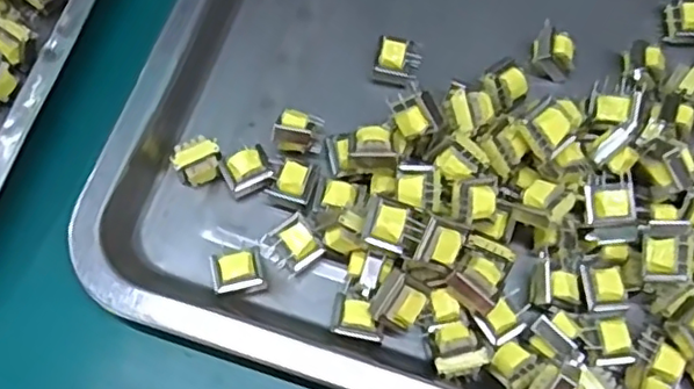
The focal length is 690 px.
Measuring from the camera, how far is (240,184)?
28.5 centimetres

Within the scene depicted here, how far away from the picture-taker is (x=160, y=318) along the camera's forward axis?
0.846 ft

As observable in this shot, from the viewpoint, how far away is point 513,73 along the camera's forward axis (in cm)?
30.4

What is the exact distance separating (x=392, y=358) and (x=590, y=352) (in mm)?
75

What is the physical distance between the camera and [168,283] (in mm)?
275

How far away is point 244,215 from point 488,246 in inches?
4.02

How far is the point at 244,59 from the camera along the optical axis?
0.315m

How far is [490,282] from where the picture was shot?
25.5cm

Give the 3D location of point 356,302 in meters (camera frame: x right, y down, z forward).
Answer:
(0.004, 0.041, 0.266)

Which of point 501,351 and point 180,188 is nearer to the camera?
point 501,351

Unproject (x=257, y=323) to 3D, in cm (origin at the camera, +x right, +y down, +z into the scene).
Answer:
(-3.6, 5.1, 27.4)

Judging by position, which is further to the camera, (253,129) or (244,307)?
(253,129)

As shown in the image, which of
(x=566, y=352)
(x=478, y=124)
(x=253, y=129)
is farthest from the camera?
(x=253, y=129)

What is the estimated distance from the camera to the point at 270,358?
10.32 inches

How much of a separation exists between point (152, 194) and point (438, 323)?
0.424ft

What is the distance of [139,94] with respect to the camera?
0.295 metres

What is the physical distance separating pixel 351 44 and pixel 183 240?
0.393 ft

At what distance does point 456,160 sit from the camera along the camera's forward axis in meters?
0.271

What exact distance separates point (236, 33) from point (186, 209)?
0.086 metres

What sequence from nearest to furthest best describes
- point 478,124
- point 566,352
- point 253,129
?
point 566,352
point 478,124
point 253,129

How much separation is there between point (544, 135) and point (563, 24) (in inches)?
4.02

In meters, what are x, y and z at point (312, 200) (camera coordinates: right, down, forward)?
(-0.014, 0.002, 0.285)

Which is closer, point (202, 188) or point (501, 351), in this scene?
point (501, 351)
